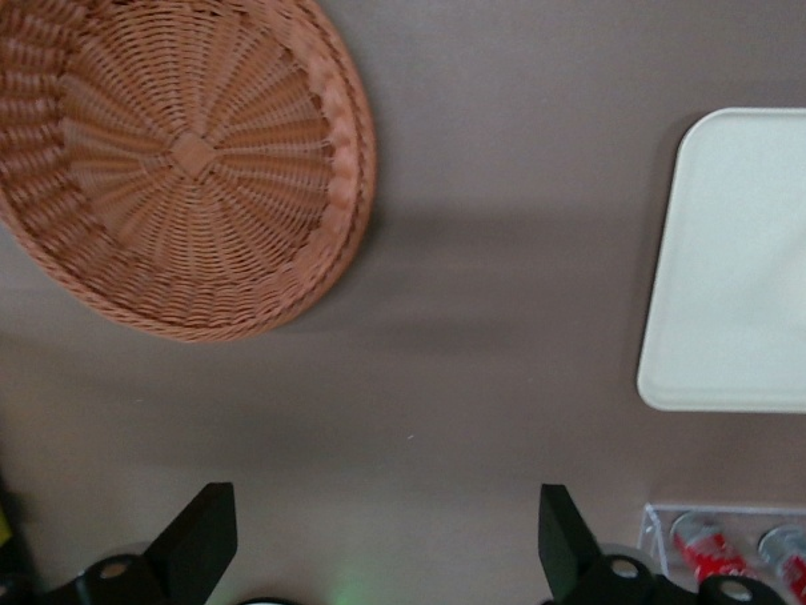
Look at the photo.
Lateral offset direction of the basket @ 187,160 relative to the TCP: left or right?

left

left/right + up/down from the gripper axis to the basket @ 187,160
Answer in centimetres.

left by 18.2 cm; up by 14.2 cm

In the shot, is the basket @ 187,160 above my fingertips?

yes

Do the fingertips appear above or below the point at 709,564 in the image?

above

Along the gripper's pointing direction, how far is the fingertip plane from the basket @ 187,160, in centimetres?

27.9 cm

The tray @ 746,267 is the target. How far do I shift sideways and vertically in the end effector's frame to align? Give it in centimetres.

right by 28.8 cm; up by 5.6 cm

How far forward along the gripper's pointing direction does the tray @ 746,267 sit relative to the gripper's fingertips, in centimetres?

29.3 cm

